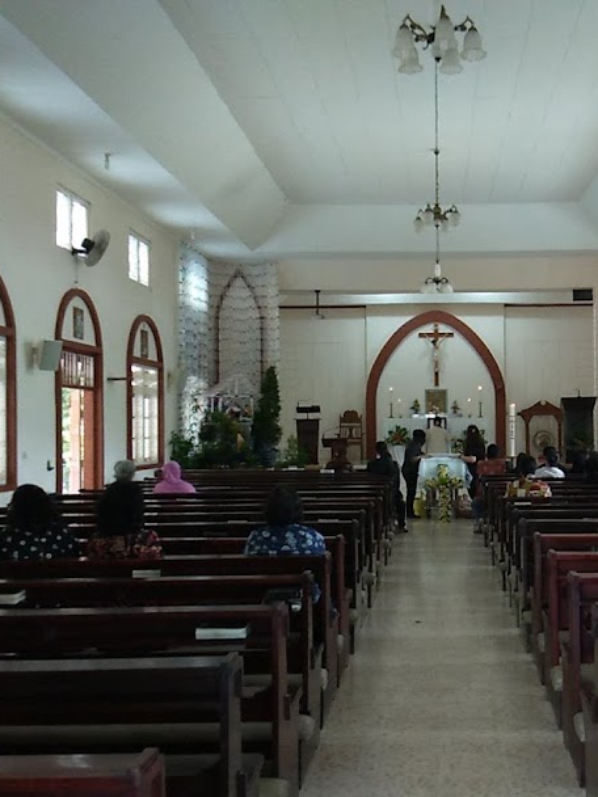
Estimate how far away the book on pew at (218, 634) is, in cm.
294.7
